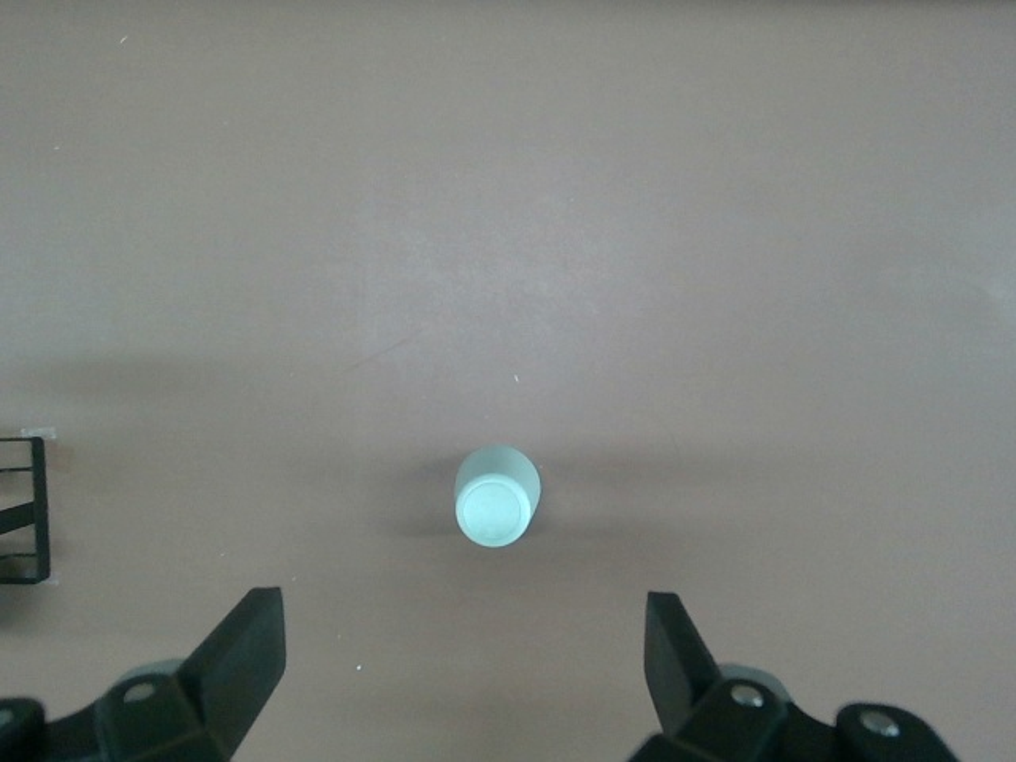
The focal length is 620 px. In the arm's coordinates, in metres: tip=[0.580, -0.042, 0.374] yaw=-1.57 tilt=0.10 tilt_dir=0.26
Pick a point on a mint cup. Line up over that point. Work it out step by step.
Mint cup: pixel (499, 480)
Spot straight below the gripper: (507, 443)
Error right in the picture ≈ -0.004 m
Error up in the picture ≈ -0.018 m
Picture right, in the arm's axes = (cos(yaw), sin(yaw)) = (cos(-1.57), sin(-1.57)) = (0.001, -1.000)
Picture up, in the arm's axes = (-sin(yaw), cos(yaw)) = (1.000, 0.001)
Move = error right × picture right + error up × picture up = -0.004 × (0.001, -1.000) + (-0.018) × (1.000, 0.001) = (-0.018, 0.004) m
Target = tip + move = (0.580, -0.042) + (-0.018, 0.004) = (0.562, -0.038) m
Length of the move = √((-0.018)² + 0.004²) = 0.018 m
Lined up before moving (within 0.02 m)? 0.018 < 0.02, so yes
